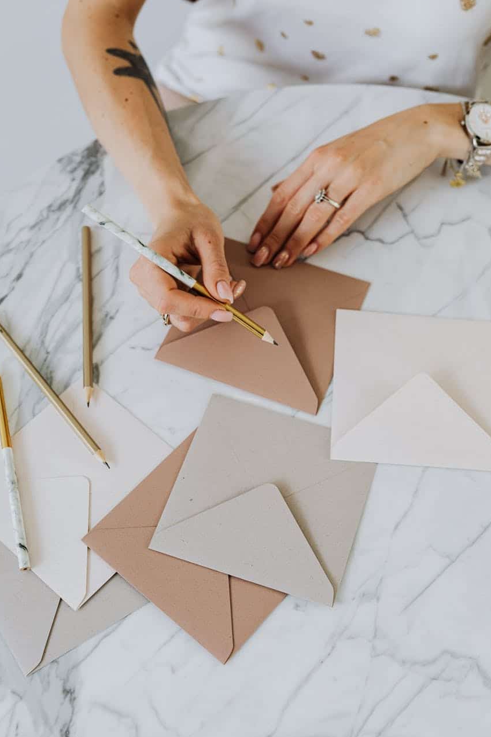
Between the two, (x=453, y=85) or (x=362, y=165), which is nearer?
(x=362, y=165)

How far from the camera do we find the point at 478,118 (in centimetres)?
76

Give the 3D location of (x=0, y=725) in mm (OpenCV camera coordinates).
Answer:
(-198, 288, 503)

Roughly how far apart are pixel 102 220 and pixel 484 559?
451 millimetres

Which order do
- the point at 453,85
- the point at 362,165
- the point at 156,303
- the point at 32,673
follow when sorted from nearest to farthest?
the point at 32,673, the point at 156,303, the point at 362,165, the point at 453,85

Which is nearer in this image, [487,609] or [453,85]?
[487,609]

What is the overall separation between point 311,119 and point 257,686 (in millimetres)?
666

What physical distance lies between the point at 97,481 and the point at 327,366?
258 mm

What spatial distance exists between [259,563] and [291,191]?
1.38ft

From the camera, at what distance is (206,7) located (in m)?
0.92

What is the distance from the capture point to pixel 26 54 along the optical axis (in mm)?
1550

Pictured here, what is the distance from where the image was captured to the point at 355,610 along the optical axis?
1.73 feet

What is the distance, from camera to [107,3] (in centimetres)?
80

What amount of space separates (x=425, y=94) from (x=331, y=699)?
2.39ft

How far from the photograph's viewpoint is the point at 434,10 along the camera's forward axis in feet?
2.58

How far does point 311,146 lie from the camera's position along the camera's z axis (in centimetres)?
80

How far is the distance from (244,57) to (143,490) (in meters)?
0.68

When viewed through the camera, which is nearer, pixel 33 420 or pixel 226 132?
pixel 33 420

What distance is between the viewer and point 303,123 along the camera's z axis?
0.81 metres

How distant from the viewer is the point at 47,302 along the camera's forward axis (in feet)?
2.34

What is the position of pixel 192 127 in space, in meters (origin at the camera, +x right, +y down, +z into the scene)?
(-0.07, -0.32, 0.82)

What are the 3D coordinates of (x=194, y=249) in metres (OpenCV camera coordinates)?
(-0.06, -0.13, 0.67)

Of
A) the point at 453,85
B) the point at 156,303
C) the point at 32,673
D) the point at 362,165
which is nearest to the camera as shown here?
the point at 32,673
